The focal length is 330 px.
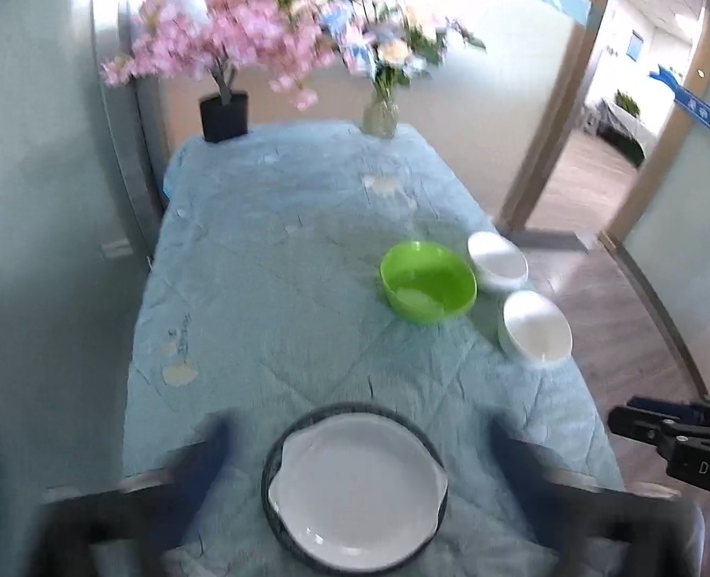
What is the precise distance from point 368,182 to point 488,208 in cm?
91.9

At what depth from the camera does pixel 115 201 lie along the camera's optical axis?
739 mm

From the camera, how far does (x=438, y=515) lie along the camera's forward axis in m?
0.246

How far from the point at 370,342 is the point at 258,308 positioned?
14.8cm

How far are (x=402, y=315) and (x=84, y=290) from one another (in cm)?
87.4

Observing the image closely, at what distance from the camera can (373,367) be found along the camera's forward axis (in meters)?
0.372

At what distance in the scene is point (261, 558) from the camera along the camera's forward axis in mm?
219

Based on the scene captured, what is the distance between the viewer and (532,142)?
3.586ft

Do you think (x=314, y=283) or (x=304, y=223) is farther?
(x=304, y=223)

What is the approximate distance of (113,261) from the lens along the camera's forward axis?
823 millimetres

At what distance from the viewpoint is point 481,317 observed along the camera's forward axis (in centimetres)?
44.2

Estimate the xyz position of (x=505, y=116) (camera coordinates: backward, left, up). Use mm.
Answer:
(-993, -540, 638)

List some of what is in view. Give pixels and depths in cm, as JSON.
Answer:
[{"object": "white plate", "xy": [357, 490], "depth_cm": 26.9}, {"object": "dark-rimmed plate", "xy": [271, 463], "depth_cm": 27.6}, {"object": "green bowl", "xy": [428, 281], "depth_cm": 45.2}]

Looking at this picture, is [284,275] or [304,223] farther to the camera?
[304,223]

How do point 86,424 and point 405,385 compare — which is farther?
point 86,424

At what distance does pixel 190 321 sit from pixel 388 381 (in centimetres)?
25.7

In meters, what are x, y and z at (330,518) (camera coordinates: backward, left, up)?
(-0.246, 0.023, -0.207)

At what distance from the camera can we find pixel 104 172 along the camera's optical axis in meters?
0.660
